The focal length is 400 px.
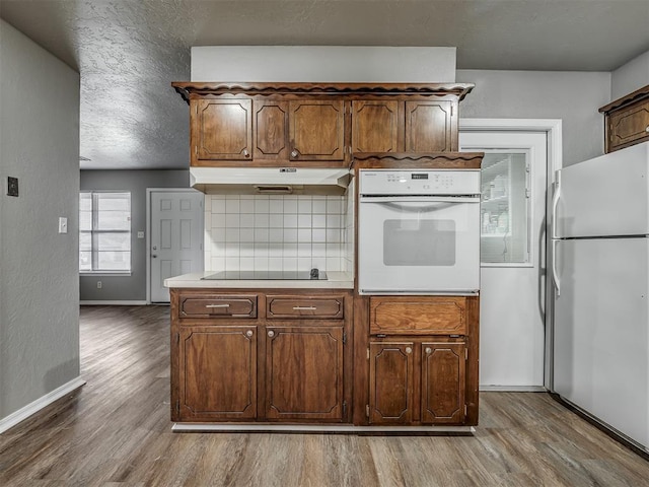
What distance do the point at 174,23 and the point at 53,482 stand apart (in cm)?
255

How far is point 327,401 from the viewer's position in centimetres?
232

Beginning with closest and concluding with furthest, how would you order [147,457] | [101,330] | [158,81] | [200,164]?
[147,457]
[200,164]
[158,81]
[101,330]

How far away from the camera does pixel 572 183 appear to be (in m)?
2.67

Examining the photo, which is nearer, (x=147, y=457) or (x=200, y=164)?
(x=147, y=457)

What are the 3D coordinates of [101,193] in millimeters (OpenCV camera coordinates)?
(-3907, -881, 7090)

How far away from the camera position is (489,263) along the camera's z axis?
3143 millimetres

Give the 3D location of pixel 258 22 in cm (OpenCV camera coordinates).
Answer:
(-41, -136, 249)

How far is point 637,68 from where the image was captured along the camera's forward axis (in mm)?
2879

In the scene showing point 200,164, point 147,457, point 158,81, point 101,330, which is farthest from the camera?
point 101,330

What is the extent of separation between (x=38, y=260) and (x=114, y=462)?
1.51 m

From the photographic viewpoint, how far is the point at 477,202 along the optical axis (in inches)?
90.3

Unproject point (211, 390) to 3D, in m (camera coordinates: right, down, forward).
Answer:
(-0.65, 0.84, 2.31)

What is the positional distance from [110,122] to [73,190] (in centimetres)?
167

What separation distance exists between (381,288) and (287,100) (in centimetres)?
136

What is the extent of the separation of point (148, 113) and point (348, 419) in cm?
357

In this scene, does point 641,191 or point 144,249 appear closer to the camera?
point 641,191

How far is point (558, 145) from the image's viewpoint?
3066 mm

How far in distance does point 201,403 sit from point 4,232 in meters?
1.59

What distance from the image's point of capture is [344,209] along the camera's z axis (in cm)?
304

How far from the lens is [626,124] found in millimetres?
2721

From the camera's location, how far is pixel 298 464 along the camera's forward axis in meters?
2.01
